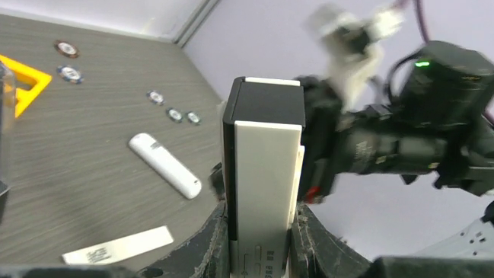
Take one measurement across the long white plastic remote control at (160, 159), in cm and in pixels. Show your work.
Real size: about 14.4 cm
Endpoints: (134, 136), (198, 193)
Size in the image = sqrt((198 - 134)^2 + (193 - 136)^2) = 86 px
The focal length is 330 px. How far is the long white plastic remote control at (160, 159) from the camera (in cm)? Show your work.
Distance = focal length * real size / size in the image = 330 * 14.4 / 86 = 55.3 cm
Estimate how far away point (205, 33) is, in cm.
92.4
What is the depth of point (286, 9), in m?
0.825
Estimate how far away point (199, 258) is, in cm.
8.2
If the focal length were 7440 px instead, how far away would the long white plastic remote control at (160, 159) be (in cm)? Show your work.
Distance = focal length * real size / size in the image = 7440 * 14.4 / 86 = 1245.8 cm
